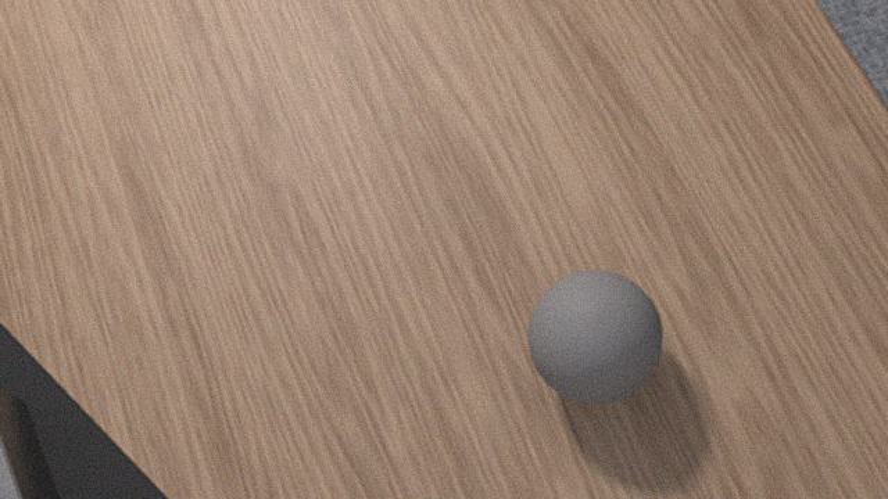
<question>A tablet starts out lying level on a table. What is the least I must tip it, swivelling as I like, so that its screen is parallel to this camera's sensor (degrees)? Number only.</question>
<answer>24</answer>
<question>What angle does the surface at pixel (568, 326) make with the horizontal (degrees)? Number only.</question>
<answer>23</answer>
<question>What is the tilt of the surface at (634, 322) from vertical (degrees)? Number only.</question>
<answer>53</answer>
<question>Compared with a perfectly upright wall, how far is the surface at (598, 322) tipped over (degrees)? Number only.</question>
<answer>81</answer>
